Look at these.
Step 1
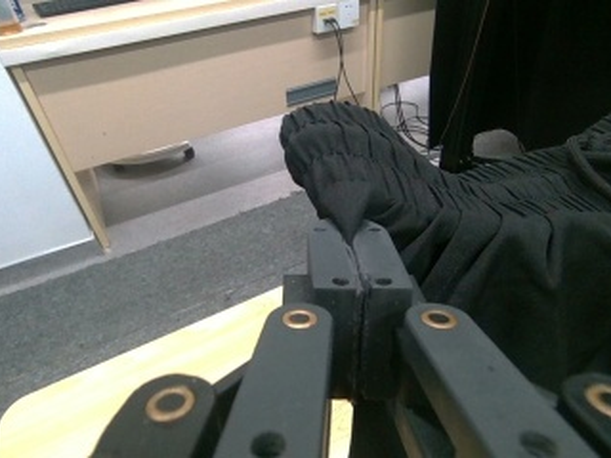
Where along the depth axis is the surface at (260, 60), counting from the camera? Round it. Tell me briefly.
5 feet.
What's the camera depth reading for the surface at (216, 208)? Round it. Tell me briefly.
Close to 5 feet.
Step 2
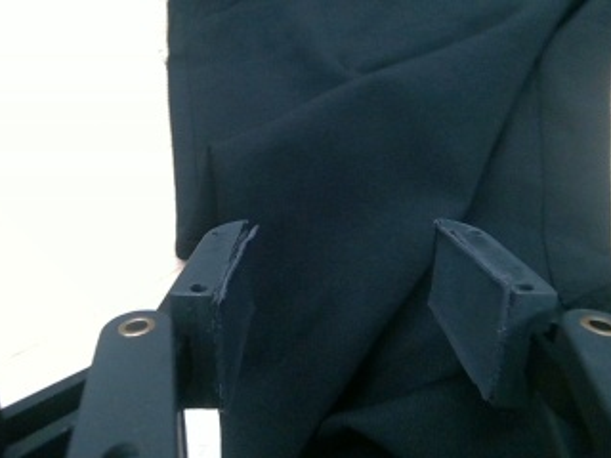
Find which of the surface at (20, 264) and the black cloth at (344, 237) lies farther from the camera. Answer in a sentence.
The farther one is the surface at (20, 264).
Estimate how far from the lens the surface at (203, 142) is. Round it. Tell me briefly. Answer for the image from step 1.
Close to 7 feet.
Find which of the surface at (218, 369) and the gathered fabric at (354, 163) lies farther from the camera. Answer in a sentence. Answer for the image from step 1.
The surface at (218, 369) is further away.
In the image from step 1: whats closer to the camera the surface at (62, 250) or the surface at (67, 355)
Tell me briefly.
The surface at (67, 355), it seems.
